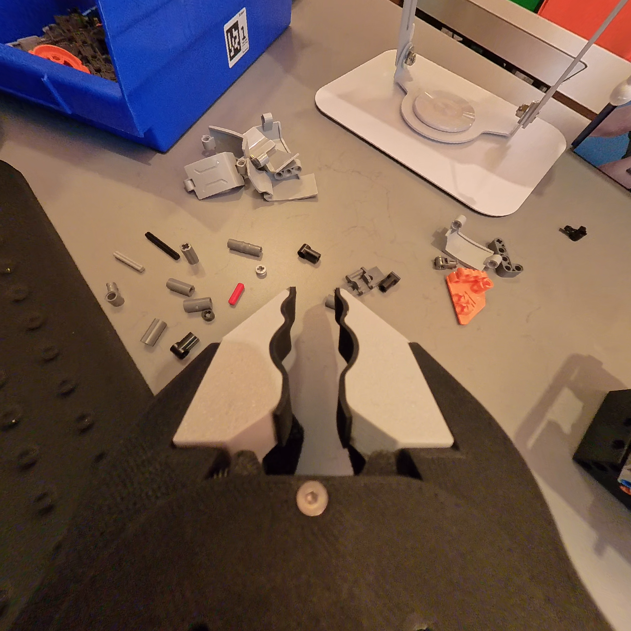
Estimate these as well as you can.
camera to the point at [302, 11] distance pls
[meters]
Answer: I'd say 0.343 m.
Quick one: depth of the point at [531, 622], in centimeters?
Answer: Around 3.7 cm.
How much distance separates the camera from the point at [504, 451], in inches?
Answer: It's 2.4 in away.
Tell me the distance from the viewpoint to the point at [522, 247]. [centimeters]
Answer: Maybe 21.5 cm.
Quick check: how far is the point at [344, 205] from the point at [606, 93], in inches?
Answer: They're about 15.1 in apart.
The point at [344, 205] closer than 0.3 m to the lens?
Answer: Yes.
